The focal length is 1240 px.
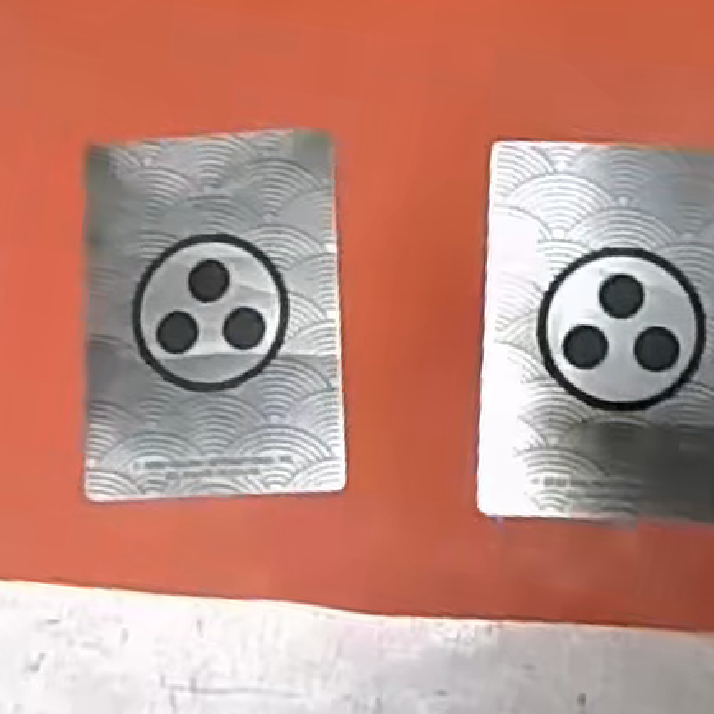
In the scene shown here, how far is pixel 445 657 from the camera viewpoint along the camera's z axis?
29.1cm

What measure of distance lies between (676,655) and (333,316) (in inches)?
4.41

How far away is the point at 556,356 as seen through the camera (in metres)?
0.29

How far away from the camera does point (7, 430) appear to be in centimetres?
30.3

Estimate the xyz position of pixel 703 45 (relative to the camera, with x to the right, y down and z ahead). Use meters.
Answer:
(0.081, -0.073, 0.284)

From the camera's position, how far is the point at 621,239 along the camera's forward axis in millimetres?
287

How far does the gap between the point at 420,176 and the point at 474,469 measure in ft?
0.23

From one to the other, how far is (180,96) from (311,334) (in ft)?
0.23

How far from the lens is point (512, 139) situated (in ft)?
0.96

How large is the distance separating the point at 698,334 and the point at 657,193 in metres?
0.04

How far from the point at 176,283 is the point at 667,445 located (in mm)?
122

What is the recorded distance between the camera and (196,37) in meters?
0.31

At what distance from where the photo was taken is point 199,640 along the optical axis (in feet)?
0.98

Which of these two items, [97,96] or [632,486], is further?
[97,96]

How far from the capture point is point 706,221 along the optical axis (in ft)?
0.93

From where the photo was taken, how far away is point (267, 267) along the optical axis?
0.979 ft

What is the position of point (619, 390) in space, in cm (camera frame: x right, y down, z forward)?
(6.1, 0.8, 28.4)

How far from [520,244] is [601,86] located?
4.2cm

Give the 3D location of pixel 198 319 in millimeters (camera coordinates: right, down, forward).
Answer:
(-38, -9, 299)

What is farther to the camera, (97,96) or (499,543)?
(97,96)
